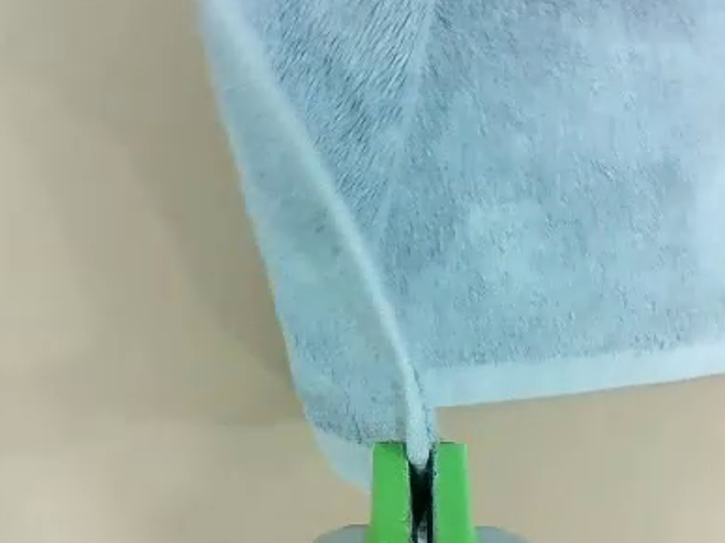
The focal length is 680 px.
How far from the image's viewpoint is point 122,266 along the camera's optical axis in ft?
0.826

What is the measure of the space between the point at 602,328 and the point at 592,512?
0.104 m

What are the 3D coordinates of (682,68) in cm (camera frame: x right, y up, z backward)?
(13.4, 8.8, -25.6)

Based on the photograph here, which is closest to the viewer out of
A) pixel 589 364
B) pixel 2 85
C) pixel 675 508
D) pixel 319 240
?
pixel 319 240

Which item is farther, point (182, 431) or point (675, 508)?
point (675, 508)

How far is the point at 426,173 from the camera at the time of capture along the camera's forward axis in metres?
0.257

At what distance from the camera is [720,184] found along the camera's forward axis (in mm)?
274

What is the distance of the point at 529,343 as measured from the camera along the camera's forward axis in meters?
0.284

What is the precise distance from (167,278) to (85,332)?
0.042m

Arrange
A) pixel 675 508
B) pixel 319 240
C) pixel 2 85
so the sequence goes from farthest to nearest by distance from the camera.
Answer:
pixel 675 508
pixel 2 85
pixel 319 240

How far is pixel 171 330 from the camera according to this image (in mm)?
262

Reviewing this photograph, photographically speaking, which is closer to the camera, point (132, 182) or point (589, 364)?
point (132, 182)

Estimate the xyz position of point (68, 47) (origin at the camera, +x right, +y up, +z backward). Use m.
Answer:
(-0.108, 0.083, -0.225)

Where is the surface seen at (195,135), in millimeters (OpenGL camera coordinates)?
(-61, 50, -242)

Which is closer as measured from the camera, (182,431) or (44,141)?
(44,141)

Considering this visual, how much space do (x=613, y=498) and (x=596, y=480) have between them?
18 mm

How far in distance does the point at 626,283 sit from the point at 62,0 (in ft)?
0.842

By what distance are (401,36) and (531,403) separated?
0.167m

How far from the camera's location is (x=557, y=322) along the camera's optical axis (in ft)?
0.927

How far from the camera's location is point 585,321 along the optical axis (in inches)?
11.21

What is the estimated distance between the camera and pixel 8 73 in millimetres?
224

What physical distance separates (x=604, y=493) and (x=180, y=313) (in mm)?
224

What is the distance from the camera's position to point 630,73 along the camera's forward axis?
0.835ft
